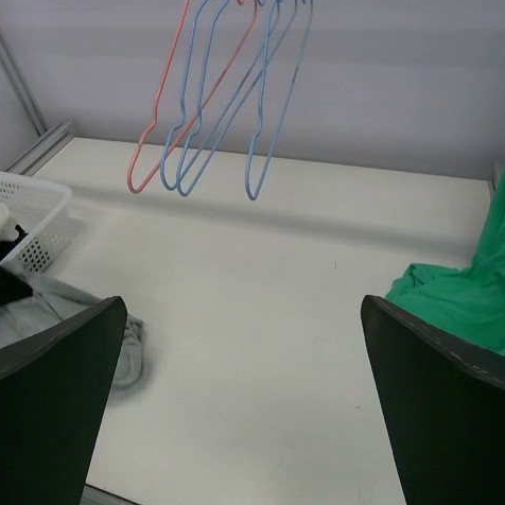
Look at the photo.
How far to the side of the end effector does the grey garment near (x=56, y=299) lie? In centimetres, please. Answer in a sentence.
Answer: Relative to the jaws, the side-to-side position of the grey garment near (x=56, y=299) is 22.0 centimetres to the left.
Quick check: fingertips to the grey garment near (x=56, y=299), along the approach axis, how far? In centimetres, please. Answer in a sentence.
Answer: The axial distance from the jaws to the grey garment near (x=56, y=299) is 18.6 centimetres.
